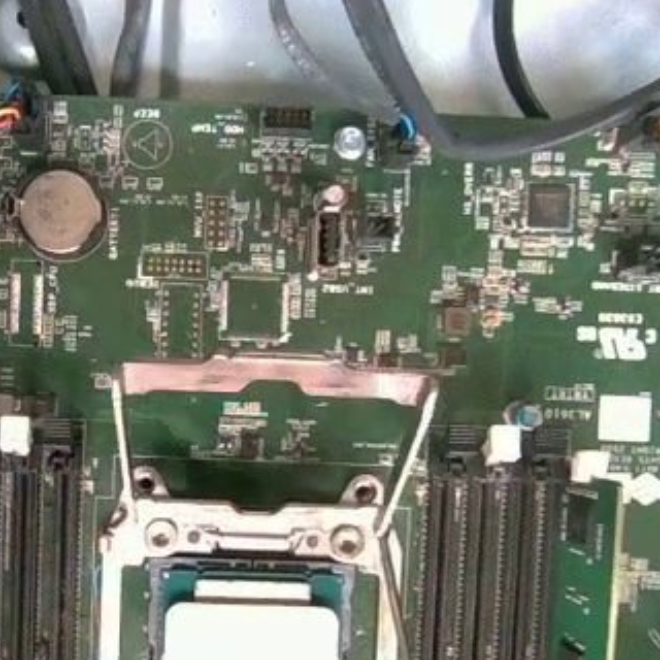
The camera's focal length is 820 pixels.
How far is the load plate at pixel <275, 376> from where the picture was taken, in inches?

8 in

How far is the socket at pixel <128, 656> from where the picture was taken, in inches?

8 in

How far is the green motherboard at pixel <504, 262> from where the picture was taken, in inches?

8 in

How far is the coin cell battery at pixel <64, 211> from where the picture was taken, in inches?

8 in

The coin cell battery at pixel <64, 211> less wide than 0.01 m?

no

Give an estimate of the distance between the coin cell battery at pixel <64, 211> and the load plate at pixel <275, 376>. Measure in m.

0.07 m

